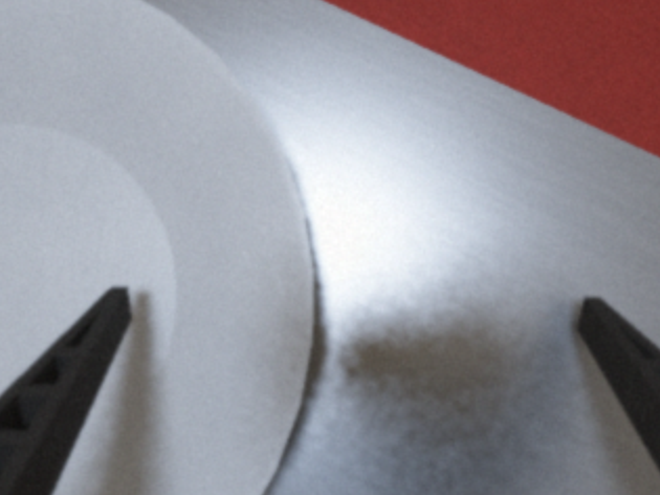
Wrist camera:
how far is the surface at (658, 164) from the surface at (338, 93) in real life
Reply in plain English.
That's roughly 3.3 inches.
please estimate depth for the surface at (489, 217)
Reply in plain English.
About 6.4 inches.
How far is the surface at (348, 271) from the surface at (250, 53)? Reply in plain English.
I get 2.5 inches.
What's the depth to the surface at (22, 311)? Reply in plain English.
It's roughly 6.3 inches from the lens.
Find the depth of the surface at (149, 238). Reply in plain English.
6.3 inches from the camera.
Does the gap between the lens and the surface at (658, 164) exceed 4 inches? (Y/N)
Y
